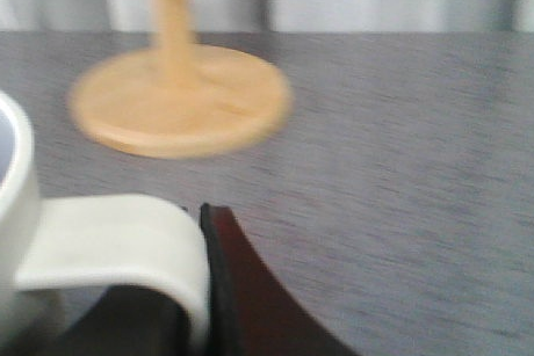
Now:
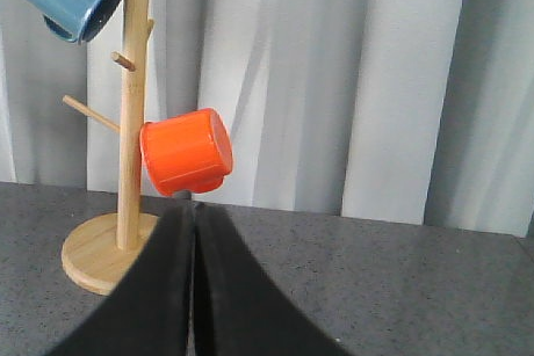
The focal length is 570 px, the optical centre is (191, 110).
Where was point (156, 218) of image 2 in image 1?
[221, 50]
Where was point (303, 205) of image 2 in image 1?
[455, 25]
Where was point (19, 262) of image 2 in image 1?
hidden
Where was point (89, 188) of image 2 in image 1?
[120, 29]
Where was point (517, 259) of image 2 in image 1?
out of view
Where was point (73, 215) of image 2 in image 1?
[95, 58]
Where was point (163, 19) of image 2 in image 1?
out of view
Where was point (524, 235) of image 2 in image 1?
out of view
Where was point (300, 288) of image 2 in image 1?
[490, 126]
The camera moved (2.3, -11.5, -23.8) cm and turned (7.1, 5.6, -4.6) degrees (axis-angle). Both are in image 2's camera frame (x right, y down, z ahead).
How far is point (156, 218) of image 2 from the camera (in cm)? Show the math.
Match in image 1: (221, 50)
Lens distortion: small
Without the rotation = (221, 50) rotated by (-7.1, -5.6, 4.6) degrees = (167, 121)
Shift in y = 121 - 218 = -97 px
Pixels from centre = 121 - 110 = 11 px
Depth = (focal length * move down - pixels from centre * move ahead) / shift = (570 * (-11.5) - 11 * (-23.8)) / (-97) = (-6555 - (-261.8)) / (-97) = -6293.2 / (-97) = 64.9 cm
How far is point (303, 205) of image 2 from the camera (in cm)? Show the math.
Match in image 1: (455, 25)
Lens distortion: small
Without the rotation = (455, 25) rotated by (-7.1, -5.6, 4.6) degrees = (391, 116)
Shift in y = 116 - 205 = -89 px
Pixels from centre = 116 - 110 = 6 px
Depth = (focal length * move down - pixels from centre * move ahead) / shift = (570 * (-11.5) - 6 * (-23.8)) / (-89) = (-6555 - (-142.8)) / (-89) = -6412.2 / (-89) = 72.0 cm
